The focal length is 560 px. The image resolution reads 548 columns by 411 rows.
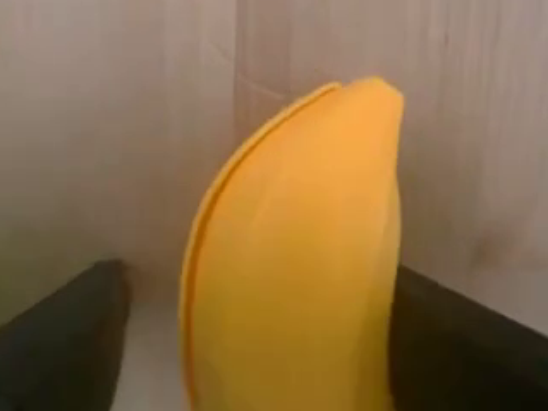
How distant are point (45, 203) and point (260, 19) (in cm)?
4.6

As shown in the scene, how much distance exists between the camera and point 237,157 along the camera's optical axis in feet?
0.277

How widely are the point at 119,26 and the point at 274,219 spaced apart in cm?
3.9

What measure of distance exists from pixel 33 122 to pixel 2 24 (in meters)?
0.016

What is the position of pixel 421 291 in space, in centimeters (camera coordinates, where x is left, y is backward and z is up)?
(-2.2, -9.0, -1.3)

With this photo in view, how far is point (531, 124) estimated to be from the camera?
100 millimetres

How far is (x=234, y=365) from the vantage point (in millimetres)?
84

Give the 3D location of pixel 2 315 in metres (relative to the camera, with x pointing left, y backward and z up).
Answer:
(0.048, -0.094, -0.020)

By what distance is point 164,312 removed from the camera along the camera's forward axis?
3.89 inches

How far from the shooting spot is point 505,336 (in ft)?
0.254

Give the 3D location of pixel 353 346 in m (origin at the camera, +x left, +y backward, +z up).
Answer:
(-0.012, -0.087, -0.021)

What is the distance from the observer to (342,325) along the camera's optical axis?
3.36 inches

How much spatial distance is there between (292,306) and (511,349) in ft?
0.093

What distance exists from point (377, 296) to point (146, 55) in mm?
52

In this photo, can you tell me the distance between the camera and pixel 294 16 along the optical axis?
90 mm

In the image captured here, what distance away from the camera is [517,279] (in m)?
0.108

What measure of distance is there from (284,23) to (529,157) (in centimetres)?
4.8

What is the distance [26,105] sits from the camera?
8.6 centimetres
